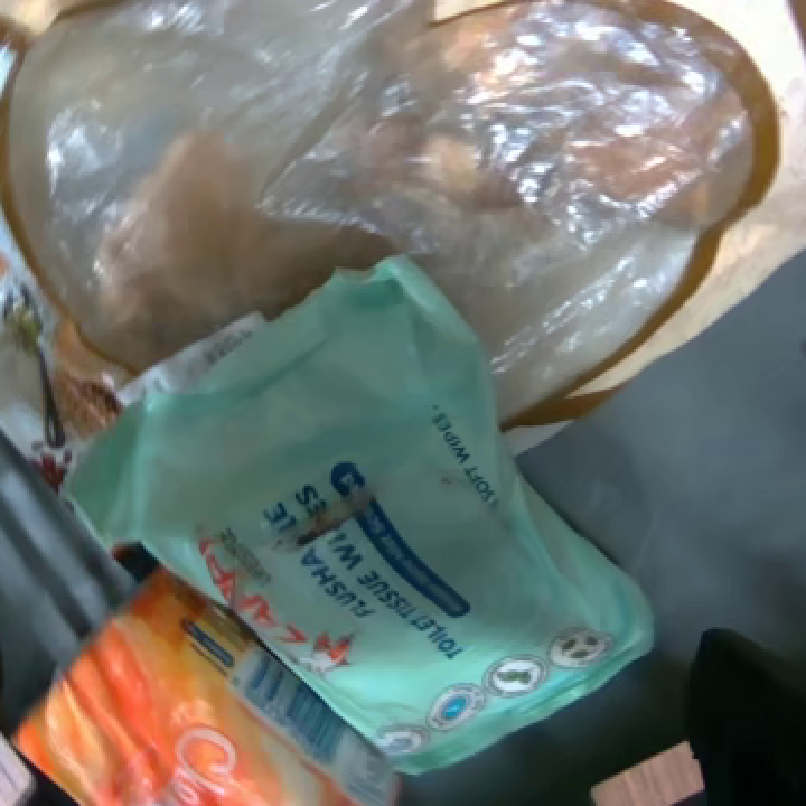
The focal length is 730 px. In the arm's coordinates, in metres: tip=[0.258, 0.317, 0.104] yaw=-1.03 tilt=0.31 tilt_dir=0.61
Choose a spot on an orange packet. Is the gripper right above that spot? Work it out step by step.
Orange packet: at (180, 719)
Spot straight below the gripper: (332, 578)
Gap right in the image ~ -0.031 m
Gap up in the image ~ -0.038 m
Image right, in the arm's axes = (cos(yaw), sin(yaw)) = (cos(-1.03), sin(-1.03)) = (0.515, -0.857)
Image up, in the arm's axes = (-sin(yaw), cos(yaw)) = (0.857, 0.515)
Move = gap right * image right + gap up * image up = -0.031 * (0.515, -0.857) + (-0.038) * (0.857, 0.515) = (-0.049, 0.007) m
Goal = tip + move = (0.258, 0.317) + (-0.049, 0.007) = (0.209, 0.324) m
Length of the move = sqrt((-0.049)**2 + 0.007**2) = 0.049 m
Lined up (within 0.02 m)? 0.049 >= 0.02, so no
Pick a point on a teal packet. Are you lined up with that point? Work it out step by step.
Teal packet: at (314, 482)
Spot straight below the gripper: (332, 578)
Gap right in the image ~ -0.002 m
Gap up in the image ~ 0.018 m
Image right, in the arm's axes = (cos(yaw), sin(yaw)) = (cos(-1.03), sin(-1.03)) = (0.515, -0.857)
Image up, in the arm's axes = (-sin(yaw), cos(yaw)) = (0.857, 0.515)
Move = gap right * image right + gap up * image up = -0.002 * (0.515, -0.857) + 0.018 * (0.857, 0.515) = (0.014, 0.011) m
Goal = tip + move = (0.258, 0.317) + (0.014, 0.011) = (0.272, 0.328) m
Length of the move = sqrt(0.014**2 + 0.011**2) = 0.018 m
Lined up (within 0.02 m)? 0.018 < 0.02, so yes
